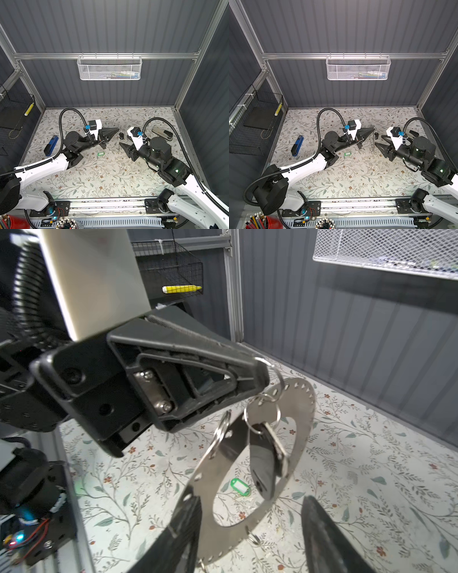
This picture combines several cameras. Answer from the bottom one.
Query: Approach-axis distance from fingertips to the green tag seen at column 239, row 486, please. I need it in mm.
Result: 235
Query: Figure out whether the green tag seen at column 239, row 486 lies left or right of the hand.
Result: left
